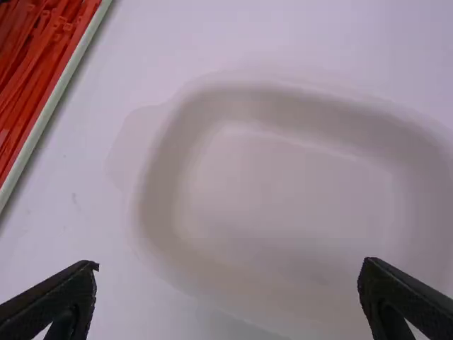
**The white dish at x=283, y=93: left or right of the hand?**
Right

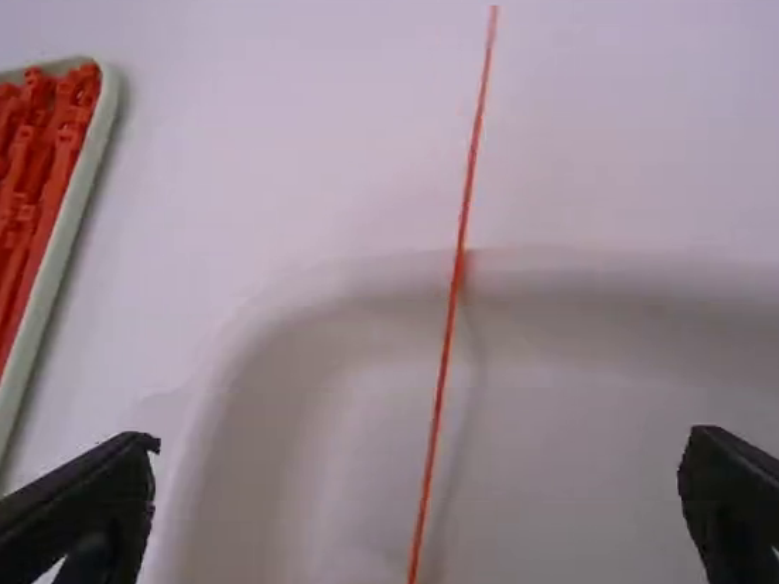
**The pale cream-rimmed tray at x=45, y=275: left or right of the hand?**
Left

